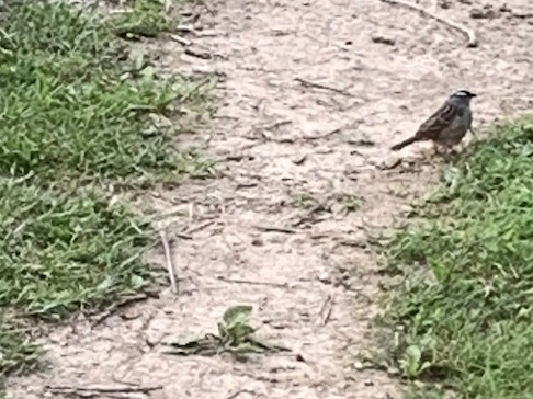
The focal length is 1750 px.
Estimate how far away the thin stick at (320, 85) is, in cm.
395.7
